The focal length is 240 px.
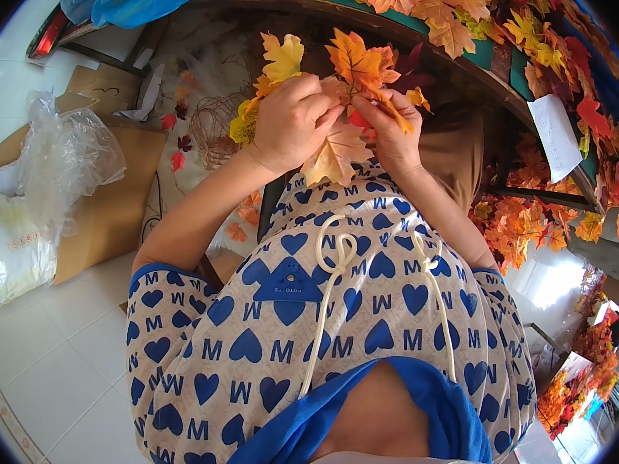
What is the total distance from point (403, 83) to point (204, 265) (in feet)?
1.290

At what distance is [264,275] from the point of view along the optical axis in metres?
0.212

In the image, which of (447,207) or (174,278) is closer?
(174,278)

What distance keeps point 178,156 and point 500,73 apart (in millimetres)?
1272

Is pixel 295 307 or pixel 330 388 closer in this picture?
pixel 330 388

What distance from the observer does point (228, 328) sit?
0.594 ft

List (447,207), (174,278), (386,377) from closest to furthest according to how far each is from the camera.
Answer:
(386,377) → (174,278) → (447,207)

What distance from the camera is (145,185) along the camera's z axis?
1.051 meters

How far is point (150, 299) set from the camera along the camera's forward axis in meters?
0.207

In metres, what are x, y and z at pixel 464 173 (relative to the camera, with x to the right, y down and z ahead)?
(0.334, -0.126, 0.425)

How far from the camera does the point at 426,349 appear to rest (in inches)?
6.34

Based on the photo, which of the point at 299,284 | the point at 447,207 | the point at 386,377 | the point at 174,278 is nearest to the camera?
the point at 386,377

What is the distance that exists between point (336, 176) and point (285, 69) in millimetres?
169

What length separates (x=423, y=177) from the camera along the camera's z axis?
27.9 centimetres

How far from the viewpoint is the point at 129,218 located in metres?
1.011

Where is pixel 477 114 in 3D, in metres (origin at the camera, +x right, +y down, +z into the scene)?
(0.451, -0.315, 0.464)

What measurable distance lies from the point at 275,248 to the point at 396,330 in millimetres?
134

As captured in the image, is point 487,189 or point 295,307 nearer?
point 295,307

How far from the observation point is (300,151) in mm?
246

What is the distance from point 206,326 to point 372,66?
0.305m

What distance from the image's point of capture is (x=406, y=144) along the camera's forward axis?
25.6 cm

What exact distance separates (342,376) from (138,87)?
68.18 inches

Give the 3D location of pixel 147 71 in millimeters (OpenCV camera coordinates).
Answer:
(-1027, -1033, 1000)
